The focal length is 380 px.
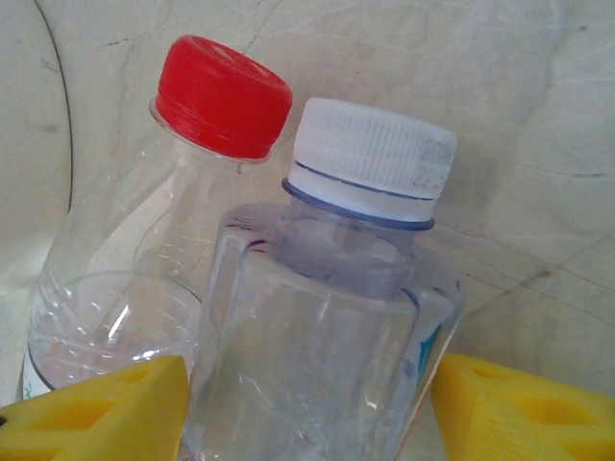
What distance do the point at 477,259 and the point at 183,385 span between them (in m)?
0.078

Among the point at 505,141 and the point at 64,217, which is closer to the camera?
the point at 505,141

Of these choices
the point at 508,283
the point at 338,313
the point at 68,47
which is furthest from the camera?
the point at 68,47

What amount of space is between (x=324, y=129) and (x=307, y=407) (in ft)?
0.187

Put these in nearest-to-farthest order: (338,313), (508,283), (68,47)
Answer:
(338,313) < (508,283) < (68,47)

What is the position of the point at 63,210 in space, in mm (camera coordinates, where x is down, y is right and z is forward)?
(-13, -143, 224)

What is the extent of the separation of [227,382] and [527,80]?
0.311ft

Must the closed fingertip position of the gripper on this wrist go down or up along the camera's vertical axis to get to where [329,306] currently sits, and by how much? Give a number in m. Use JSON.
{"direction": "up", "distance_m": 0.021}

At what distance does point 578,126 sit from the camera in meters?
0.081

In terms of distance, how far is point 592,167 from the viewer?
80mm

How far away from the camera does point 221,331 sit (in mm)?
80

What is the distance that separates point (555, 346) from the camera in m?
0.087

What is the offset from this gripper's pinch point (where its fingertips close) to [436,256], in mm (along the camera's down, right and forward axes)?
(-28, 34, 7)

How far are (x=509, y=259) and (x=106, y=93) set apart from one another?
0.194 metres

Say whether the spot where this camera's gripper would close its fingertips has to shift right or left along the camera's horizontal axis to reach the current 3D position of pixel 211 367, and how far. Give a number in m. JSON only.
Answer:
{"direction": "left", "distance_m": 0.022}

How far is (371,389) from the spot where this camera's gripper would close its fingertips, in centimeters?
2.1

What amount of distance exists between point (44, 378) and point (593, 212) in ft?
0.480

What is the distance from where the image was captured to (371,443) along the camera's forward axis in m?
0.080

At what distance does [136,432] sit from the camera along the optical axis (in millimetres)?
66

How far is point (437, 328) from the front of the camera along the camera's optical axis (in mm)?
77

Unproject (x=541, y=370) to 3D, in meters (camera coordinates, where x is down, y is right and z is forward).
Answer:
(0.033, 0.057, 0.090)

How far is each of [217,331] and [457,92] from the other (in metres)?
0.081

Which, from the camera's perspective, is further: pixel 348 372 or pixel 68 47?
pixel 68 47

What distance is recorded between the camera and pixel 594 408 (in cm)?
6.4

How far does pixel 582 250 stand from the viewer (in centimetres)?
8.3

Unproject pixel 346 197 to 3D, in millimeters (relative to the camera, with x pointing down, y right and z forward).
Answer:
(-7, 9, 76)

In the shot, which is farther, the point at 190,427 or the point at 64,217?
the point at 64,217
